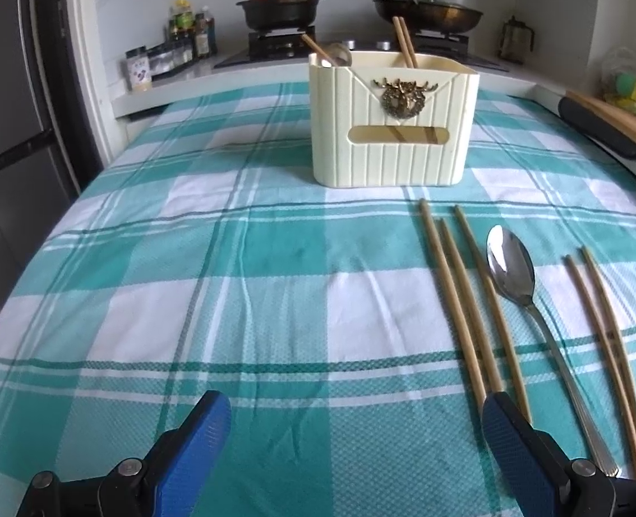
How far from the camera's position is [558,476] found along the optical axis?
0.05 metres

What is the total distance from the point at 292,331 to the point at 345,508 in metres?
0.11

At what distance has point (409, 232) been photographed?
28.6 centimetres

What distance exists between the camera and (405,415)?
0.17 m

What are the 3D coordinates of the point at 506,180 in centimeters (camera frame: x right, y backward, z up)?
(21.9, -36.2, 9.9)

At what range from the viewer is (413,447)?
0.500 ft

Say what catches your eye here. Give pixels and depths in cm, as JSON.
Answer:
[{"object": "cream utensil holder", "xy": [394, 127], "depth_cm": 30.4}, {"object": "metal spoon", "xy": [517, 281], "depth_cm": 22.4}]

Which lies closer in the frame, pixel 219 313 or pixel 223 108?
pixel 219 313

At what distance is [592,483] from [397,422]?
124mm

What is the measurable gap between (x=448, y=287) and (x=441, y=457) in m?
0.12

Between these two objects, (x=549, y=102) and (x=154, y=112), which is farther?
(x=154, y=112)

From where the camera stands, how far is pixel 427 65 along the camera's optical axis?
0.36 metres

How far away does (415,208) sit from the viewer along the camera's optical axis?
1.028 ft

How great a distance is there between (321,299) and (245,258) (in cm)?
7.6

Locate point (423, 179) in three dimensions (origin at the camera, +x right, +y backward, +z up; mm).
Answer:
(107, -341, 84)

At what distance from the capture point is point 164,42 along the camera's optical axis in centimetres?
92.1

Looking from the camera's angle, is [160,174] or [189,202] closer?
[189,202]

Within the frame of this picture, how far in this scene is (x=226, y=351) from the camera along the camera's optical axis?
0.681 ft
